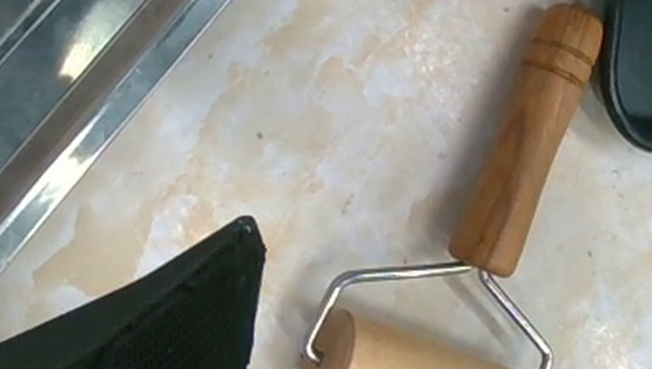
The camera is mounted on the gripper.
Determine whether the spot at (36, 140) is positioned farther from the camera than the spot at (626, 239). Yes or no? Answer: No
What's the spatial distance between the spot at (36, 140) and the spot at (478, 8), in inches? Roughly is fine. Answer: 7
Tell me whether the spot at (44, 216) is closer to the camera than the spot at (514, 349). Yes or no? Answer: Yes
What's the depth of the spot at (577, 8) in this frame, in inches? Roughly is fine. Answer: 13
